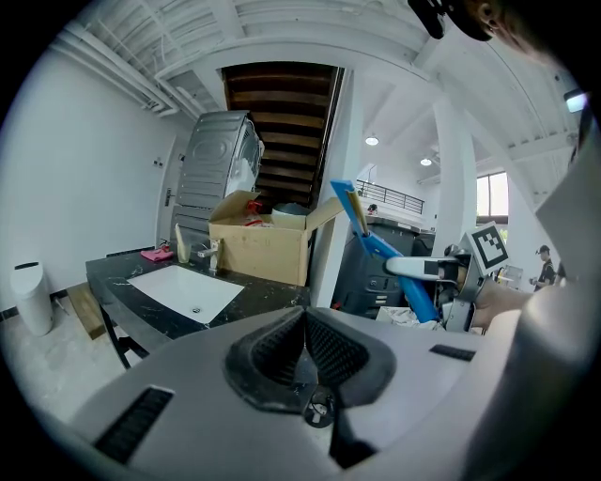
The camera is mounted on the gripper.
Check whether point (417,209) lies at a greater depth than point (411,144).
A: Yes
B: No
A
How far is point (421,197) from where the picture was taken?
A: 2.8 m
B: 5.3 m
B
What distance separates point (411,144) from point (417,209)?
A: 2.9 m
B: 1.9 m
A
